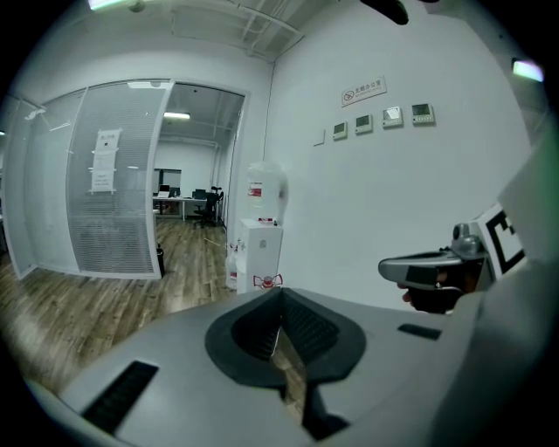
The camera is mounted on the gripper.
Which is the far one, the dispenser at (259, 249) or pixel (396, 245)? Reply in plain English. Answer: The dispenser at (259, 249), by depth.
Which has more distance from the camera: pixel (336, 146) or pixel (313, 210)? Reply in plain English. Answer: Pixel (313, 210) is further.
Range to pixel (177, 200)? Use centimeters. Reply in plain English. Answer: 360.8 centimetres, roughly.
Quick one: depth of pixel (244, 261)? Use centimeters. Reply in plain English. Answer: The depth is 99.5 centimetres.
Compute the depth of pixel (340, 245) in camera coordinates. Use centimeters. Reply in plain English. Answer: Depth: 61.4 centimetres.
What's the length of the vector from pixel (244, 261) to pixel (207, 209)? Use centimeters. Reply in plain English. Answer: Looks like 321.3 centimetres.
